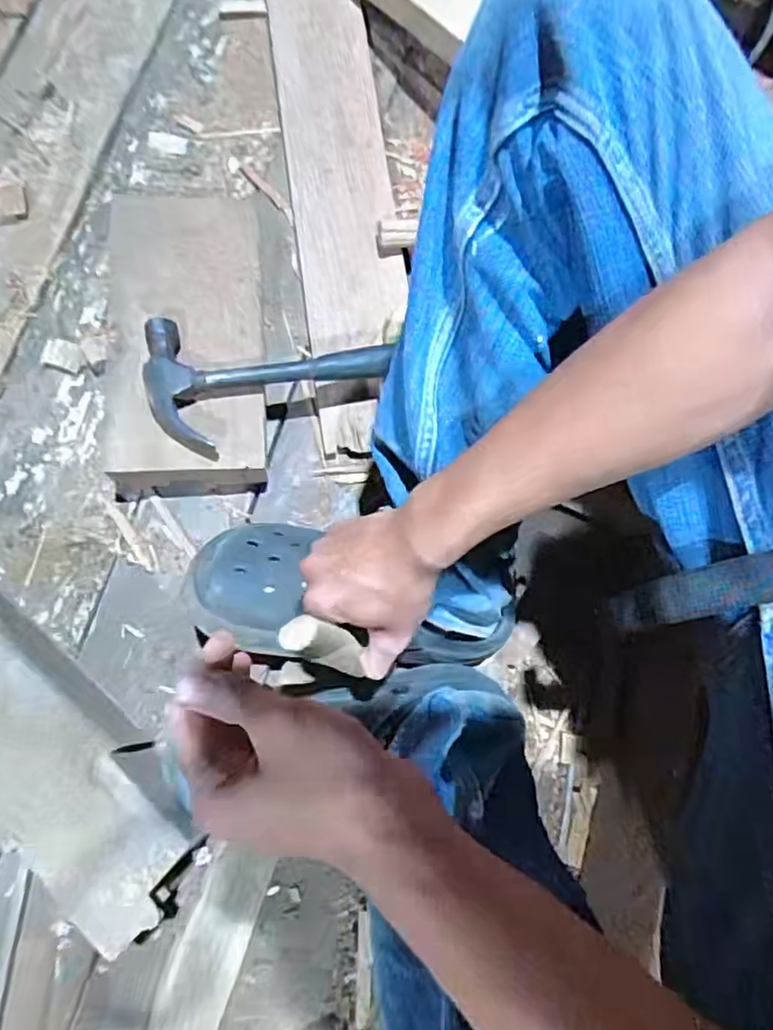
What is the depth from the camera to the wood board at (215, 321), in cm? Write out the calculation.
Edge pixels: (183, 197), (183, 497)
True size parallel to the image plane ≈ 29.1 cm
Size in the image = 497 − 197 = 300 px
Focal length ≈ 620 px
Depth = focal length × true size / size in the image = 620 × 29.1 / 300 = 60.1 cm
